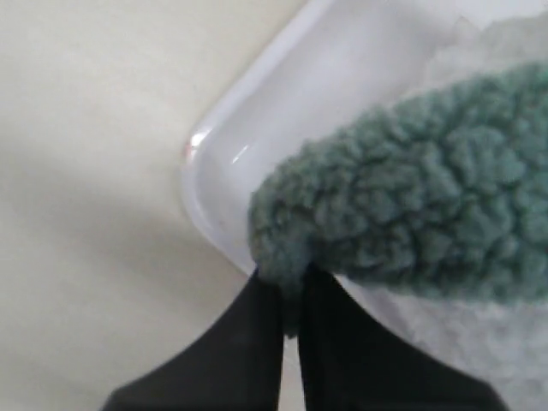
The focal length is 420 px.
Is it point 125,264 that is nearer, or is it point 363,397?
point 363,397

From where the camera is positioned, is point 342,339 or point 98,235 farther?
point 98,235

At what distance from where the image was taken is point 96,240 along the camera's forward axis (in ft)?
0.519

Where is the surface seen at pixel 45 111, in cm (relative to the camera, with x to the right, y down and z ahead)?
(-8.2, -2.8, 15.4)

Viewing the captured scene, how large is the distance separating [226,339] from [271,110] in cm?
11.3

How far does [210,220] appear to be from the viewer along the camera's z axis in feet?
0.547

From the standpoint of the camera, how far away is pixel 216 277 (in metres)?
0.168

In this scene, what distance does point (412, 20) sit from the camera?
181 mm

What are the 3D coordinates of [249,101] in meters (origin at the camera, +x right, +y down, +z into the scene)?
(-0.009, -0.035, 0.169)

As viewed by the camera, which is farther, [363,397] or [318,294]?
[318,294]

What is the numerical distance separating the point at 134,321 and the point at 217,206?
53 mm

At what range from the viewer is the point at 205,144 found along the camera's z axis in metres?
0.166

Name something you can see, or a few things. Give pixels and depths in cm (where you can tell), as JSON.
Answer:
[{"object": "white tray", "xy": [249, 112], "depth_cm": 16.9}, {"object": "green scarf", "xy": [411, 206]}]

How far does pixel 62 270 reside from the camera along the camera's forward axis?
6.14 inches

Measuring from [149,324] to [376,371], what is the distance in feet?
0.401

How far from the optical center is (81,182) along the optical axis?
0.157 m

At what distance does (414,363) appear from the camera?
0.208 feet

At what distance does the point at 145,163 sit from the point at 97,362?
0.252 ft
